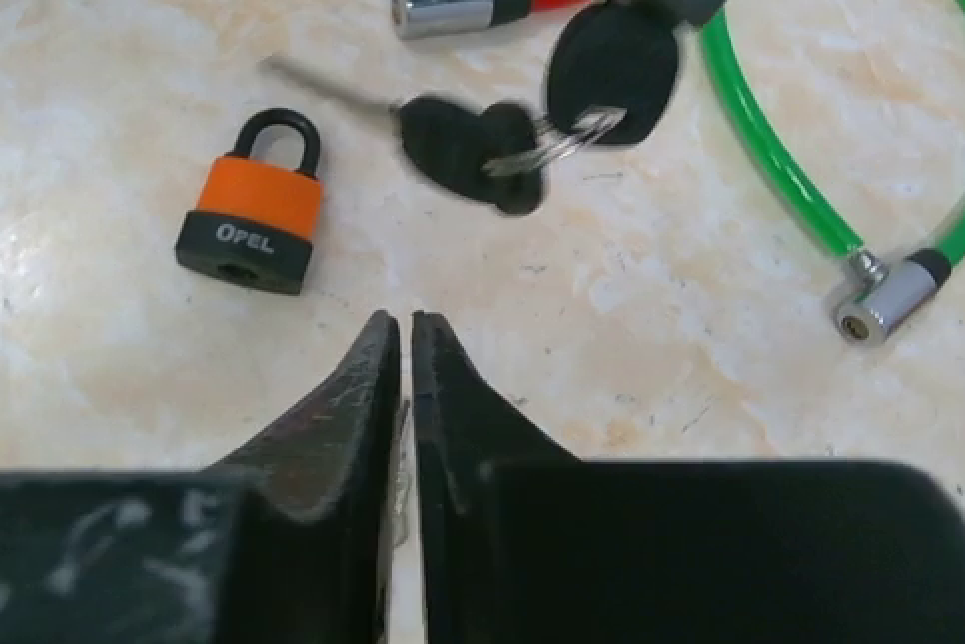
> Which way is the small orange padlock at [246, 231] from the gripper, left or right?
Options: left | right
left
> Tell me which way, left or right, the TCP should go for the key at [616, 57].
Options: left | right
right
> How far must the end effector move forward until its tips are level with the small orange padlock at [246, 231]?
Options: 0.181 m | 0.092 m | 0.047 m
0.092 m
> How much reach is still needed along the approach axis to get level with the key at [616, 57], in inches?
0.6 in.
